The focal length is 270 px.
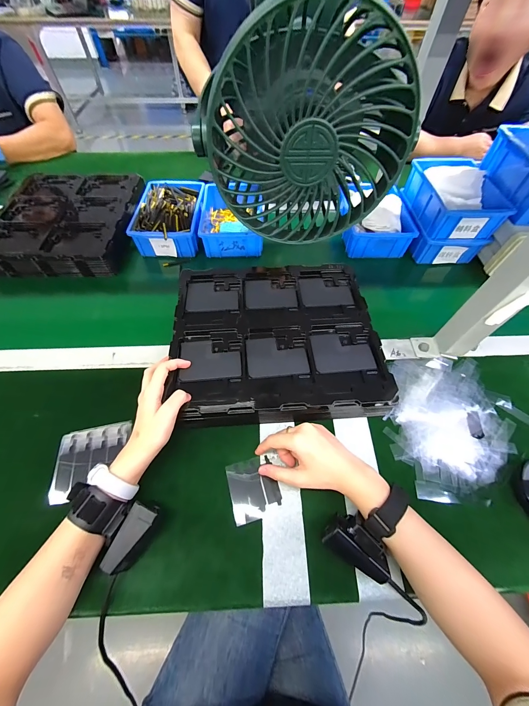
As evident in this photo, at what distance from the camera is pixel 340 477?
0.316m

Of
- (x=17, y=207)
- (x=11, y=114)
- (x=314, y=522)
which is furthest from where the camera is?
(x=11, y=114)

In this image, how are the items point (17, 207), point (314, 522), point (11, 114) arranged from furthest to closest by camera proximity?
1. point (11, 114)
2. point (17, 207)
3. point (314, 522)

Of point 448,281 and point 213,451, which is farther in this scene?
point 448,281

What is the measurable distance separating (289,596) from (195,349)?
12.89 inches

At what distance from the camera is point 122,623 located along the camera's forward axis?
2.762 feet

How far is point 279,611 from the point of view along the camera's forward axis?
41.0cm

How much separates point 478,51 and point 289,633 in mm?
1347

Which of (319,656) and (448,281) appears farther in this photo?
(448,281)

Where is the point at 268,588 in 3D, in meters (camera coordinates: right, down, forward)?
(0.005, 0.264, 0.300)

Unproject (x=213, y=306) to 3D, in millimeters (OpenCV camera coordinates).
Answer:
(-89, -81, 463)

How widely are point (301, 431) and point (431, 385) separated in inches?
9.73

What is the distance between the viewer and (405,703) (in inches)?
31.78

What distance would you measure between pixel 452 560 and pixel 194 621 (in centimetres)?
38.6

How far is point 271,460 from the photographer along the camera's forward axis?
1.214 feet

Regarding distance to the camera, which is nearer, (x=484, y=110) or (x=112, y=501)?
(x=112, y=501)

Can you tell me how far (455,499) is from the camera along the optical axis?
348 millimetres

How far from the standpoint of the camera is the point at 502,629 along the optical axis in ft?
0.848

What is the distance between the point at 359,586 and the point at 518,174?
2.373ft

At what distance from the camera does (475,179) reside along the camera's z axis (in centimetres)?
54.4

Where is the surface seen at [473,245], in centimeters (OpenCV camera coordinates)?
(42.6, -21.9, 54.5)

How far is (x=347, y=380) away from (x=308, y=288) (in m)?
0.188

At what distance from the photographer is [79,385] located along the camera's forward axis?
1.410 ft
